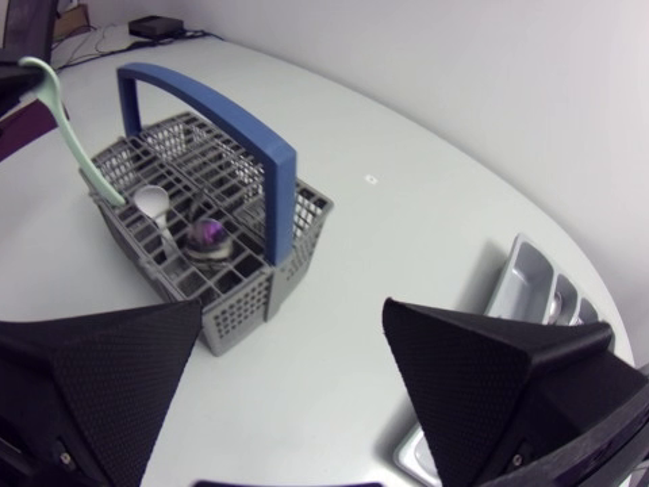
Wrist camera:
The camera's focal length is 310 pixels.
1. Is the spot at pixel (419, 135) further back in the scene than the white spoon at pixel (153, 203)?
Yes
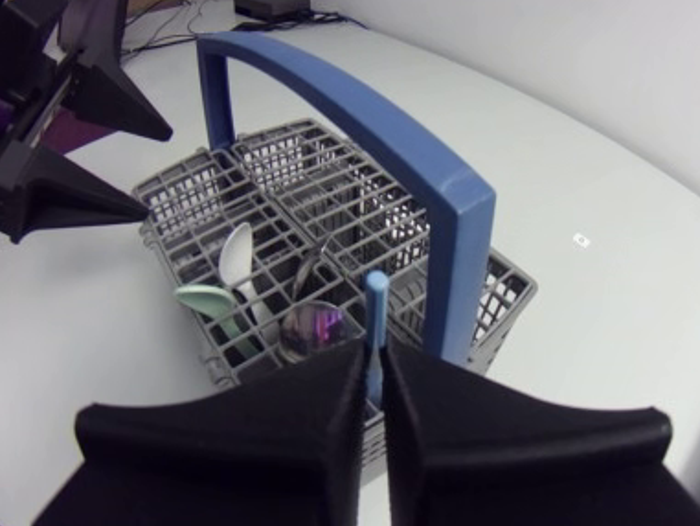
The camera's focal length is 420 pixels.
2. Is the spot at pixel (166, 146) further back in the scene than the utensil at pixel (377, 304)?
Yes
